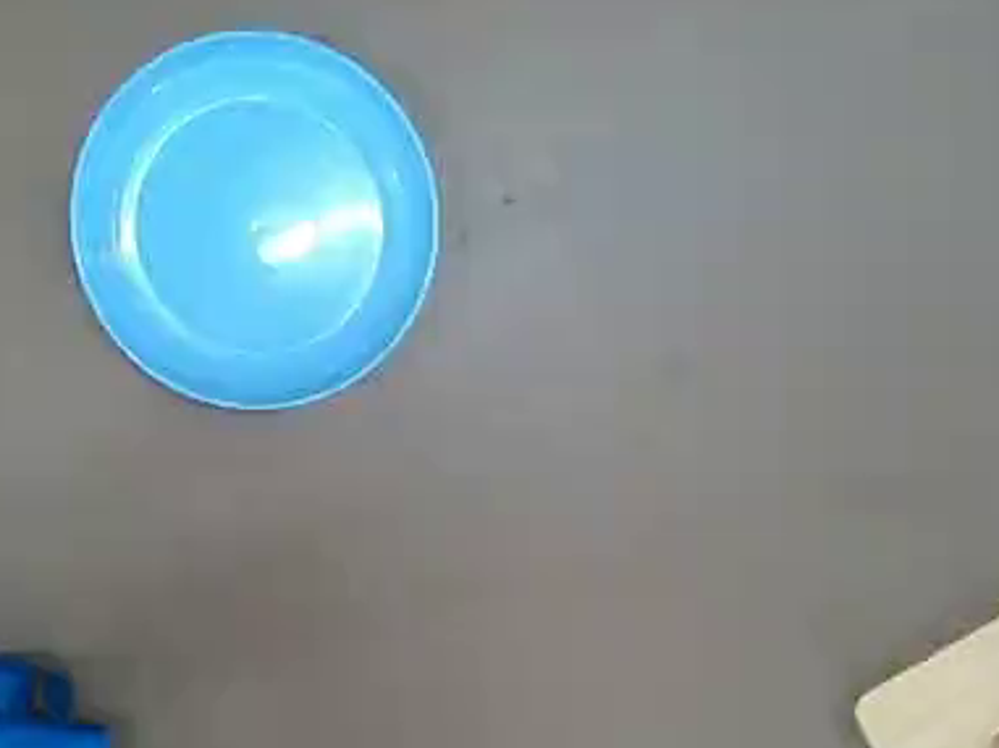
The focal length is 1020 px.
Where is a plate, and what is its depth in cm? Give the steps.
Location: (253, 187)
Edge pixels: (254, 32), (254, 408)
Apparent size = 408 − 32 = 376 px
True size ≈ 19.7 cm
Distance = focal length × true size / apparent size = 1020 × 19.7 / 376 = 53.4 cm
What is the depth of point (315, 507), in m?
0.603
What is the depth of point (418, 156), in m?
0.545
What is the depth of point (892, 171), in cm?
57.6
